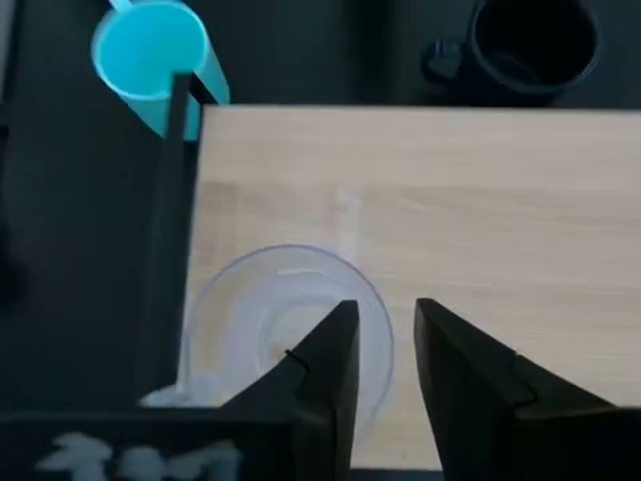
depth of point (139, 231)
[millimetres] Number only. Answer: 414
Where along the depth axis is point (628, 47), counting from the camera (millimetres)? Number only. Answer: 435
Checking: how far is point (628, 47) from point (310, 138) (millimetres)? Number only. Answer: 396
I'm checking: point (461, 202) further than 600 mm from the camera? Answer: no
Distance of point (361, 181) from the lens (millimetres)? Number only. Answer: 264
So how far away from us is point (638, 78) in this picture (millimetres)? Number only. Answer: 428
